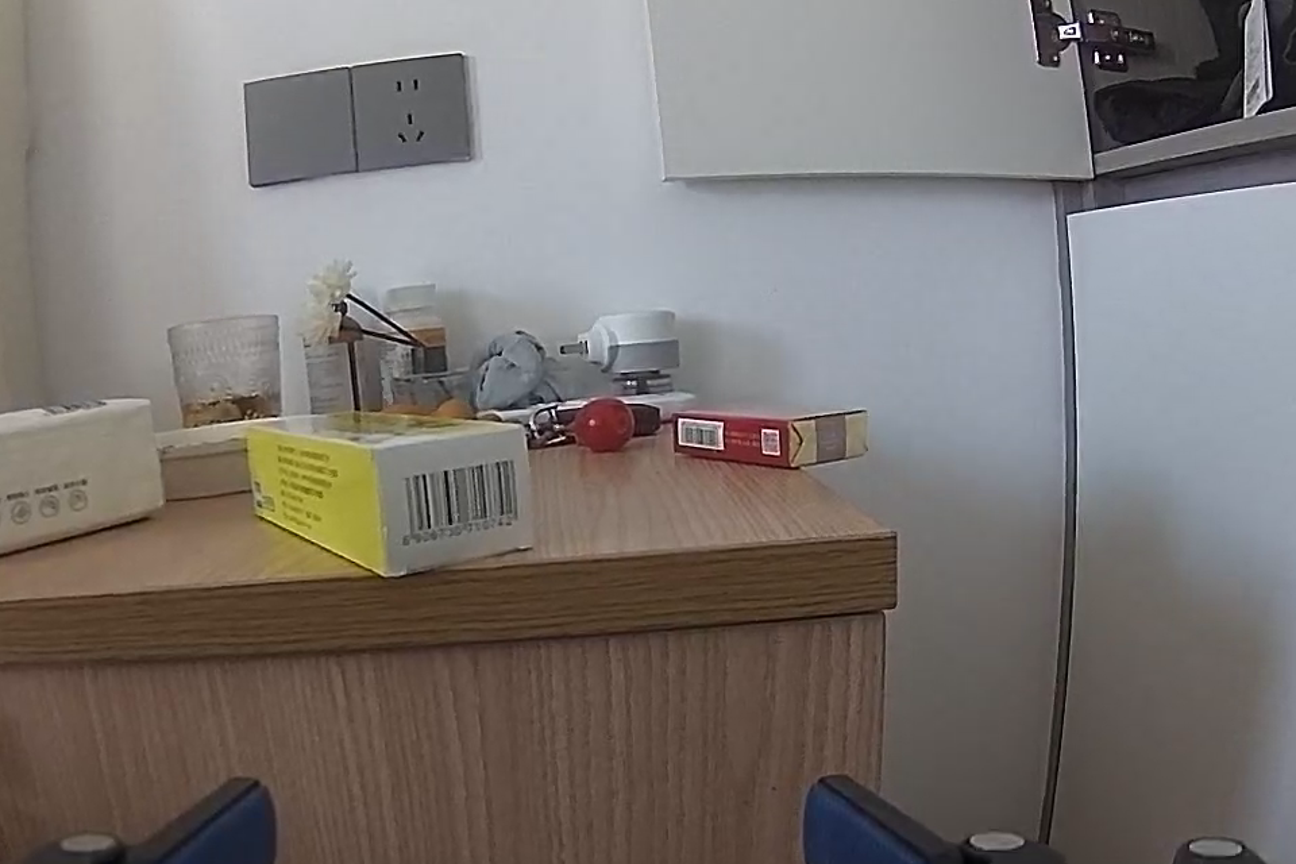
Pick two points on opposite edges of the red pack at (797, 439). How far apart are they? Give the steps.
Actual size ≈ 9.5 cm
Edges: (672, 441), (867, 439)
Size in the image = √((867 − 672)² + (441 − 439)²) = 195 px
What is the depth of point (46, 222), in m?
0.712
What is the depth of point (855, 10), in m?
0.646
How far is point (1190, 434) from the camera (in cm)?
56.2
